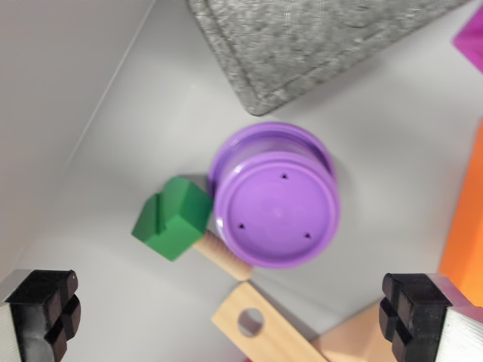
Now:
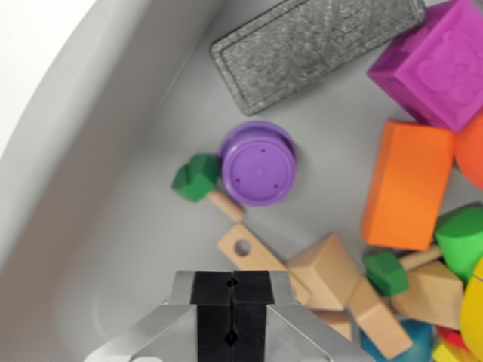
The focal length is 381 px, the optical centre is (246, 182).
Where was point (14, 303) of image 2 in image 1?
out of view
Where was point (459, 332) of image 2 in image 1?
out of view
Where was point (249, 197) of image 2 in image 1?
[261, 253]
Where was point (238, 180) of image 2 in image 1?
[242, 226]
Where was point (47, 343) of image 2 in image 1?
out of view
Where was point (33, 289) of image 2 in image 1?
out of view
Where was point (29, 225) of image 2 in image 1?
out of view
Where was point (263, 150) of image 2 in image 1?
[283, 176]
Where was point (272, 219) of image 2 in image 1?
[297, 276]
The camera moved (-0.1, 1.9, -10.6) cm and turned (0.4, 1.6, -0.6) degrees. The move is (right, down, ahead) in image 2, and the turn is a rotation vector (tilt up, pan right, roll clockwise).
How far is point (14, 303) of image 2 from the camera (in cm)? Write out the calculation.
Same point in image 1: out of view, so can't triangulate
Depth by eye ≈ 24.5 cm
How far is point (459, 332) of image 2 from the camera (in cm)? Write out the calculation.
Same point in image 1: out of view, so can't triangulate
Depth by eye ≈ 30.3 cm
